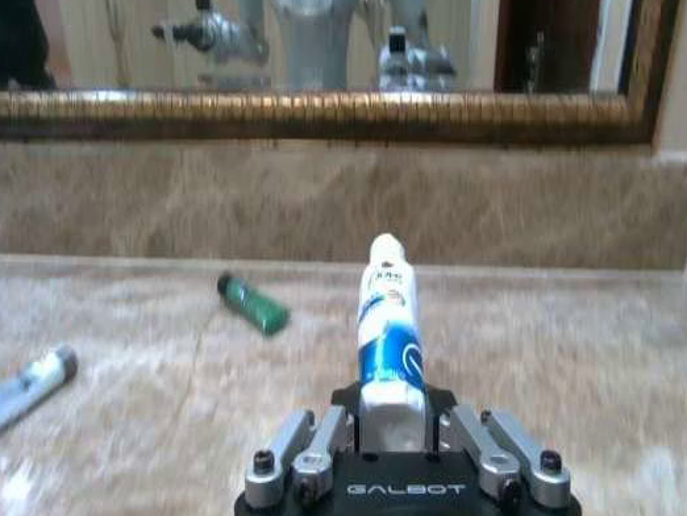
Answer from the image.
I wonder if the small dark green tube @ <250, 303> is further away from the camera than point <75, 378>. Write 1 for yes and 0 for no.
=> 1
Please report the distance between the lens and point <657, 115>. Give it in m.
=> 0.556
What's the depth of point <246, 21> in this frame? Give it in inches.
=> 55.9
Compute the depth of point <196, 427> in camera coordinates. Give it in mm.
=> 368
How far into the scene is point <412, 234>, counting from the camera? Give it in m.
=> 0.579
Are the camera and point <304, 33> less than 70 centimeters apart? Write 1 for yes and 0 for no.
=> 0
